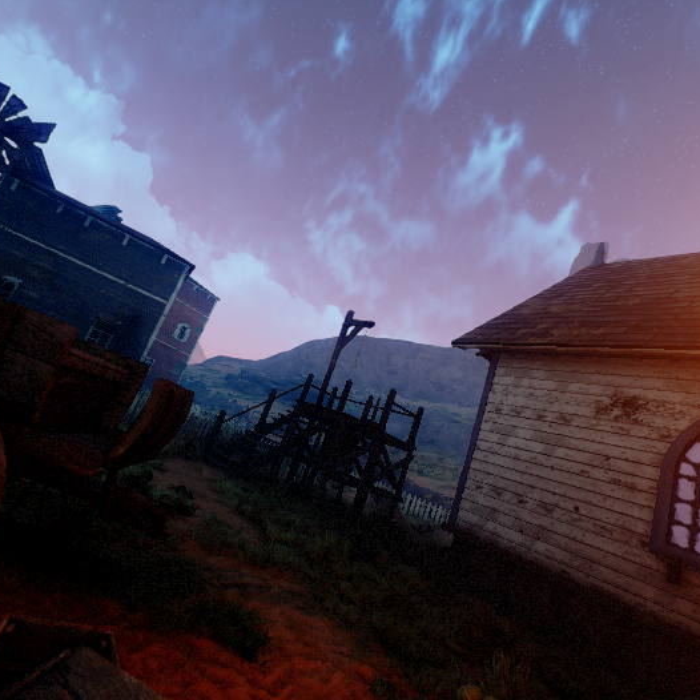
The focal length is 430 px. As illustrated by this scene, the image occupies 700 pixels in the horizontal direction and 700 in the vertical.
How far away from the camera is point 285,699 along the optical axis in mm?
2741

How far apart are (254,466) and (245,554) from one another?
5949 millimetres

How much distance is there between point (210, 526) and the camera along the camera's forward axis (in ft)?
18.9

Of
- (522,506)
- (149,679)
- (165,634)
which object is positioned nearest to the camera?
(149,679)

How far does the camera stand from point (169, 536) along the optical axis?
15.6 ft

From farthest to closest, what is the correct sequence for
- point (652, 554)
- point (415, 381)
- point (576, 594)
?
point (415, 381) > point (576, 594) > point (652, 554)

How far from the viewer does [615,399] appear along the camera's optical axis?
26.4 feet

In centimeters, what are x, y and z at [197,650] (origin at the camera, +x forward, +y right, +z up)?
(291, -103, -200)

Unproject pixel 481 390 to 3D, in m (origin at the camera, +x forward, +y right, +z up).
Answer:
(72.35, 21.31, -6.53)

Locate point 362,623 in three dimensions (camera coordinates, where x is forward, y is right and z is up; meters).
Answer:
(4.60, 0.11, -2.83)

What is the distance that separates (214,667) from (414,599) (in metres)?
3.97

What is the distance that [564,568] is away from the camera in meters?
7.57

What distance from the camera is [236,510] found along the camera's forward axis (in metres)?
7.43

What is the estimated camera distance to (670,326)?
26.3 ft

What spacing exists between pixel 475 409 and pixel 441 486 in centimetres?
3803

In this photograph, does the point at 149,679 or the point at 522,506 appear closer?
the point at 149,679

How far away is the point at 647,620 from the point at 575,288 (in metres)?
8.52

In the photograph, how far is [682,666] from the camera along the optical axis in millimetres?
6278

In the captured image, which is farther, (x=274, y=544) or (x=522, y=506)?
(x=522, y=506)

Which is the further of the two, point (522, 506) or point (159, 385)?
point (522, 506)

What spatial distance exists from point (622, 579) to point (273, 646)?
605 centimetres

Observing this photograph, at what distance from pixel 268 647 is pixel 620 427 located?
700 centimetres

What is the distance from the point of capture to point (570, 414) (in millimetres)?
8498
